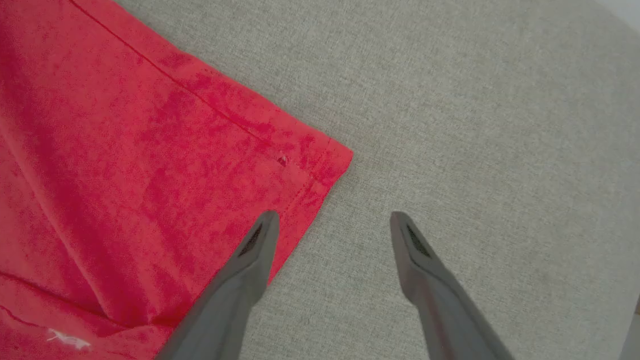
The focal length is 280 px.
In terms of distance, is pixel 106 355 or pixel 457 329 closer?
pixel 457 329

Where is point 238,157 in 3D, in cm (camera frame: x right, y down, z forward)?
(-4.7, -1.3, 16.5)

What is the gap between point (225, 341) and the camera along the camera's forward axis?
0.063 meters

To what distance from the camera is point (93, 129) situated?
0.520 ft

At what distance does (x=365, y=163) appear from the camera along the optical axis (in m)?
0.174

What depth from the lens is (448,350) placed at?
59mm

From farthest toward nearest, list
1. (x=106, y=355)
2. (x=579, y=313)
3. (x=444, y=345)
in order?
1. (x=579, y=313)
2. (x=106, y=355)
3. (x=444, y=345)

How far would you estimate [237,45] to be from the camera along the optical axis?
17.0 centimetres

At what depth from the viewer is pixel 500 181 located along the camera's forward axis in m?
0.185

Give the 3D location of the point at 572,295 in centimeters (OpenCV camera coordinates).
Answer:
(18.7, 8.6, 19.0)

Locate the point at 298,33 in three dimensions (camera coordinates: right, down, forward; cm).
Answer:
(-1.3, -9.2, 17.5)

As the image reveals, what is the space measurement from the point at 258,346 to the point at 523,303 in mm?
182

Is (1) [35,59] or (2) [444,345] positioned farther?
(1) [35,59]

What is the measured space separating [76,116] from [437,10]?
0.235m

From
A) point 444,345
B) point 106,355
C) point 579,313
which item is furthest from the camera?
point 579,313

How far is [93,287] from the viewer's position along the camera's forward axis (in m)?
0.154

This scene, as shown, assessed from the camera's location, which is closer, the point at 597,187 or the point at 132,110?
the point at 132,110

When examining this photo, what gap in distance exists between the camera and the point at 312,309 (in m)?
0.171

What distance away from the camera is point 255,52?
0.170 metres

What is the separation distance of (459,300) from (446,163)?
0.130 meters

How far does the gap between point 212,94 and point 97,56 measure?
6.8 centimetres

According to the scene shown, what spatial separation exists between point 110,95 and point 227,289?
0.149 m

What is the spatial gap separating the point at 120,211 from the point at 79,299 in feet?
0.179
